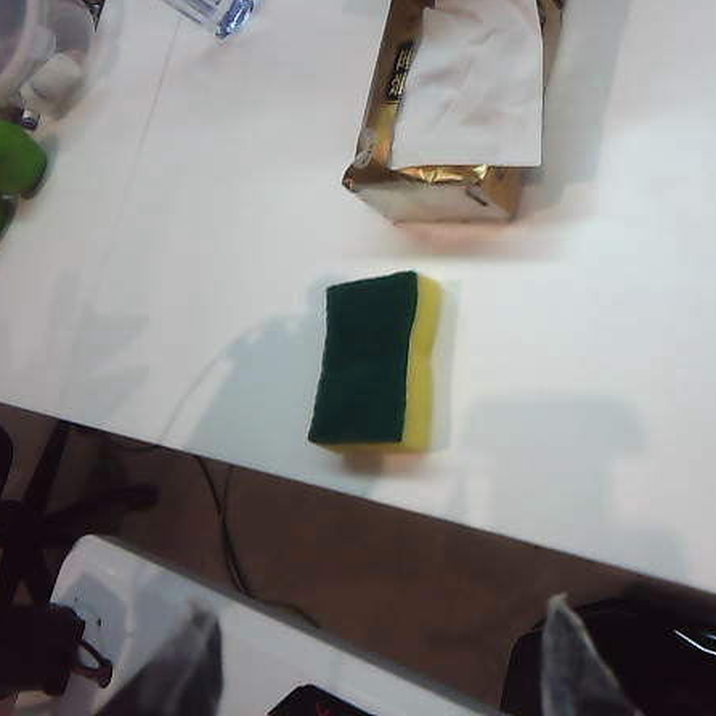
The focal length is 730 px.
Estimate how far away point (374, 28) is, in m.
0.557
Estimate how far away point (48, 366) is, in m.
0.710
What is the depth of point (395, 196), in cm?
44.2
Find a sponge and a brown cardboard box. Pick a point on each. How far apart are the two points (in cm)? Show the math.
Sponge: pixel (371, 406), depth ≈ 41.6 cm
Brown cardboard box: pixel (432, 193), depth ≈ 41.9 cm
Offset across the image ≈ 12.7 cm
Depth offset = 41.9 − 41.6 = 0.3 cm
Straight-line distance = √(offset across the image² + depth offset²) = √(12.7² + 0.3²) = 12.7 cm
